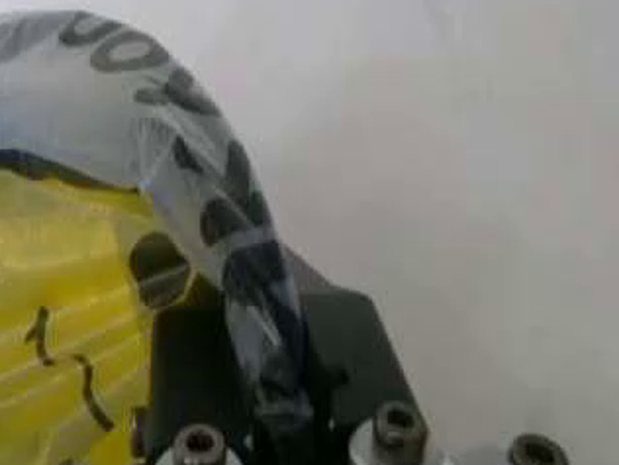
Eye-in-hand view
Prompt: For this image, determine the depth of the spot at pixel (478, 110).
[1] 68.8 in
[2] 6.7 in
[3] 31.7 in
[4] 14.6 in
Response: [4] 14.6 in

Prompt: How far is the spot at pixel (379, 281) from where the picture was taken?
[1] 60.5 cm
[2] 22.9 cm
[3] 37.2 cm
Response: [3] 37.2 cm

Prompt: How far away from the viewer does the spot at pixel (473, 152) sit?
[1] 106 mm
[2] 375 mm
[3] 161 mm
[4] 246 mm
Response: [2] 375 mm

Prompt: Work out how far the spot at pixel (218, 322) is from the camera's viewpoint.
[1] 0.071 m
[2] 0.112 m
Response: [2] 0.112 m

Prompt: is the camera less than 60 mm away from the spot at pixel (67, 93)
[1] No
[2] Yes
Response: [1] No

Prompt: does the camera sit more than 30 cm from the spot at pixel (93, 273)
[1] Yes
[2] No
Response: [2] No

